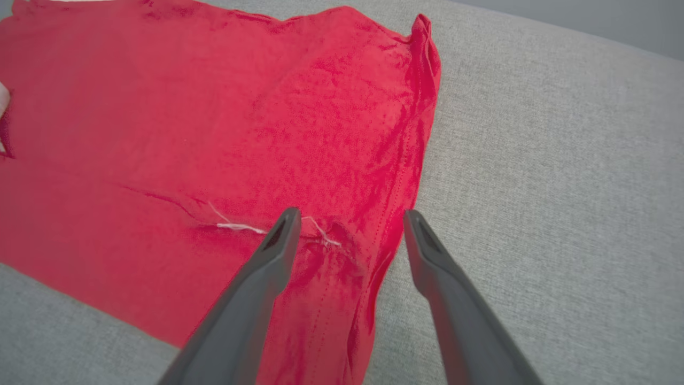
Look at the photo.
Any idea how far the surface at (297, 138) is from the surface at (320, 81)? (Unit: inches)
Roughly 1.9 in in a straight line.
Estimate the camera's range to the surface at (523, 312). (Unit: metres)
About 0.130 m.
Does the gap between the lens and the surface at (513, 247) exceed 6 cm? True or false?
True.
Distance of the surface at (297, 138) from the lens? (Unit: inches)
Depth: 6.6 in.
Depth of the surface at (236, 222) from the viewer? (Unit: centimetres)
15.0 cm or so.
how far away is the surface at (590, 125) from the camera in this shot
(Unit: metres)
I'd estimate 0.171 m.
